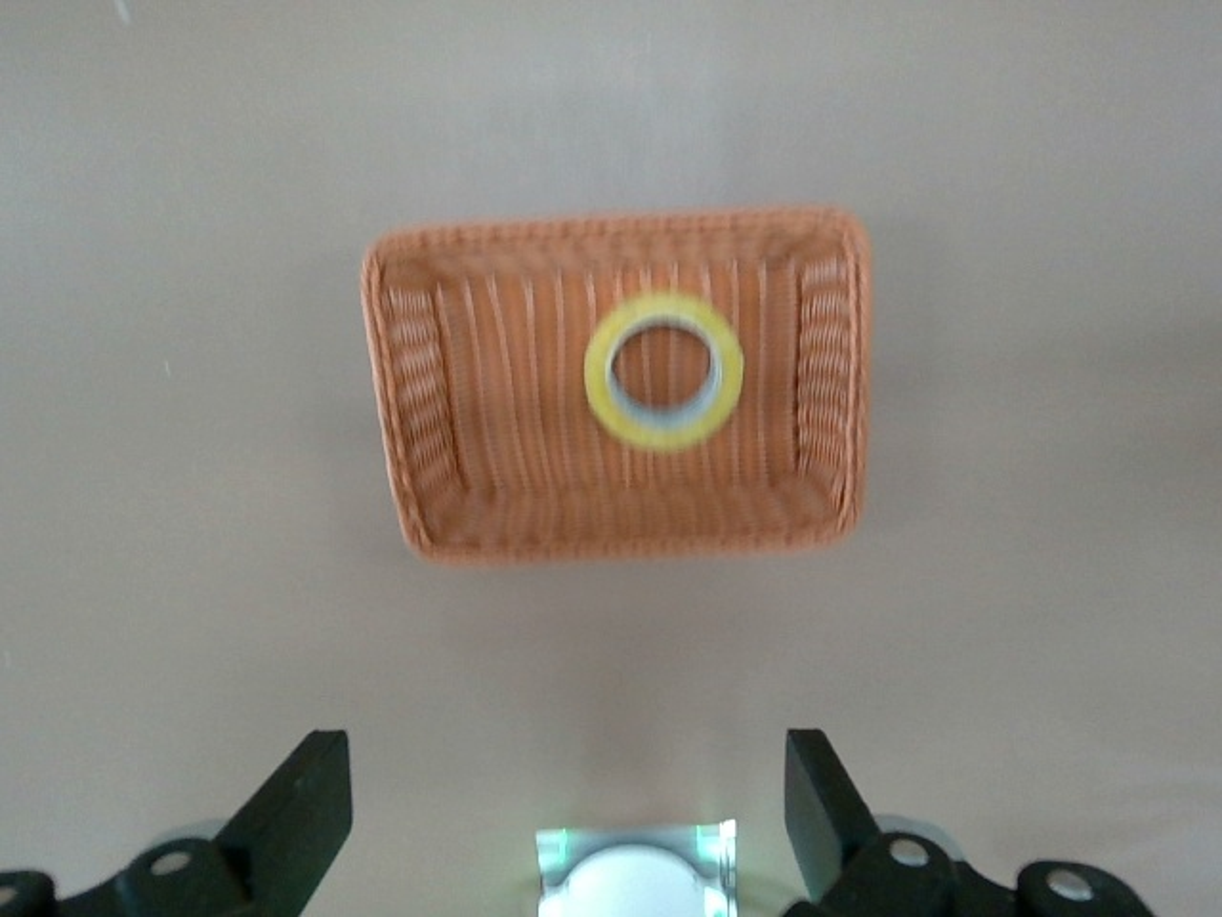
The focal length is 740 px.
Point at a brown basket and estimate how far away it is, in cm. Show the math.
Location: (482, 314)
Opposite edges: (379, 398), (866, 375)
Apparent size = √((866 − 379)² + (398 − 375)²) = 488 px
Actual size ≈ 33.6 cm
Distance from the camera = focal length × actual size ÷ apparent size = 740 × 33.6 ÷ 488 = 51.0 cm
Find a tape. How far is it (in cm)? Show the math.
Location: (638, 425)
Opposite edges: (664, 293), (664, 451)
Apparent size = 451 − 293 = 158 px
Actual size ≈ 11.9 cm
Distance from the camera = focal length × actual size ÷ apparent size = 740 × 11.9 ÷ 158 = 55.7 cm
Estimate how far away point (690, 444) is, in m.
0.57
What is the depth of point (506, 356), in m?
0.57
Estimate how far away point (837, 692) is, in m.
0.66
